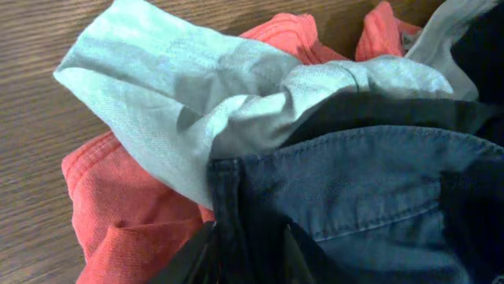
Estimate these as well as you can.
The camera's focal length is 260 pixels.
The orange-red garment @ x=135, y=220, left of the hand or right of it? left
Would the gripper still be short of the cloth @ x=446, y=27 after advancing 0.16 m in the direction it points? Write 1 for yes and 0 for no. 0
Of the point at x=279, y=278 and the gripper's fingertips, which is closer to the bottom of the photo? the point at x=279, y=278
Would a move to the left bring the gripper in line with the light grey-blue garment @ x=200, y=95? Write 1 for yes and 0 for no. 1
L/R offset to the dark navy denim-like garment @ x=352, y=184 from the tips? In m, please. right 0.044
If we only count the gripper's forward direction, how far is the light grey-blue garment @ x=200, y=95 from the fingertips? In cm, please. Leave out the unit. 4.9
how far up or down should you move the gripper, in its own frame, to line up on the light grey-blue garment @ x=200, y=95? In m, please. up 0.040
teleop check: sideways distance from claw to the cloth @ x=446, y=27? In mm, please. right 139
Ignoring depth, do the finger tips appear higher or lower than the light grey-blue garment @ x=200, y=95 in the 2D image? lower
